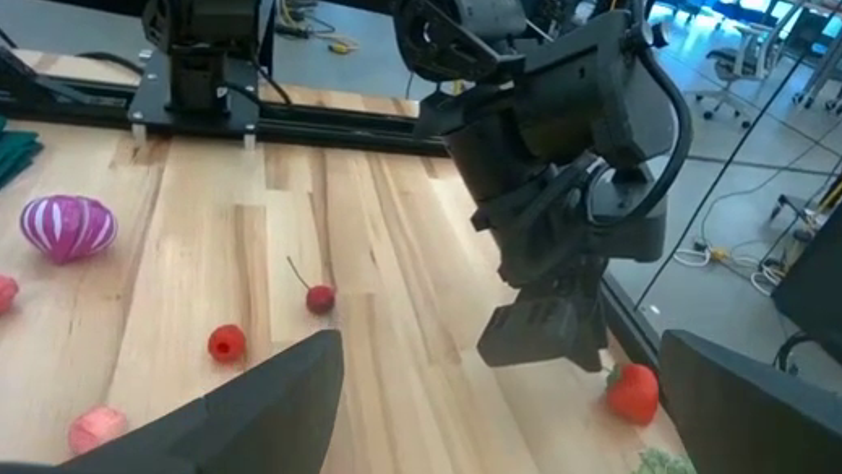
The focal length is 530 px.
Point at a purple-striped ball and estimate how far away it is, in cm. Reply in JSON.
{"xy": [68, 226], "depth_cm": 36.2}
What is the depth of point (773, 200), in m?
3.232
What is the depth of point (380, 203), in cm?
55.9
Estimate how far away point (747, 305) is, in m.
2.193
